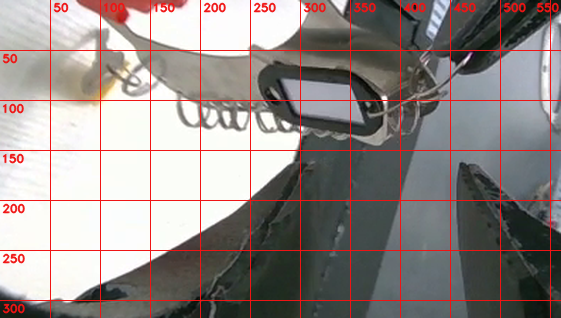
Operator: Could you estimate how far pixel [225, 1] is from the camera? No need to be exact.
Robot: 15 inches
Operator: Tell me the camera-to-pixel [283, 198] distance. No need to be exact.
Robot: 5 inches
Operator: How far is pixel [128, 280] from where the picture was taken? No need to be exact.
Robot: 3 inches
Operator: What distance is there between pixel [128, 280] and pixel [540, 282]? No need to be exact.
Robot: 2 inches
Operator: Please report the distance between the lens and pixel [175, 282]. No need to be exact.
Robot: 3 inches
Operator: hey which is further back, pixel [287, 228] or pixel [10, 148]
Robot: Pixel [10, 148]
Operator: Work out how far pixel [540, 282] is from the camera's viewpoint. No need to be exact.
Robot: 3 inches
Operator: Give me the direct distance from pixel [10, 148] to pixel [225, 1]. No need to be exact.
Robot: 6 inches
